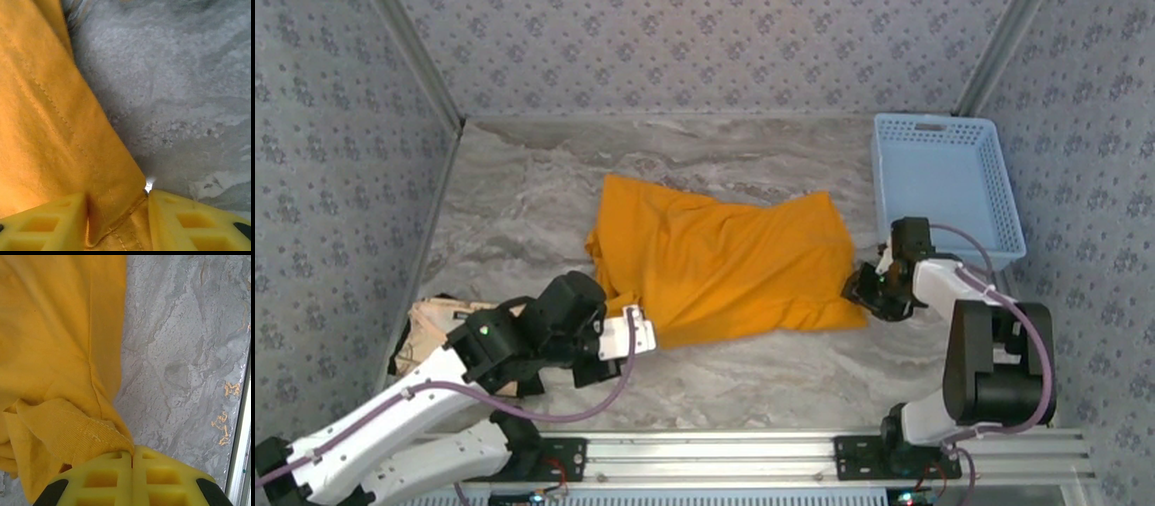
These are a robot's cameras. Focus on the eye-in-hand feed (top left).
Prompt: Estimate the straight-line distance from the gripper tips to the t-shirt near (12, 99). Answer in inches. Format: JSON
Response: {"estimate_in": 2.7}

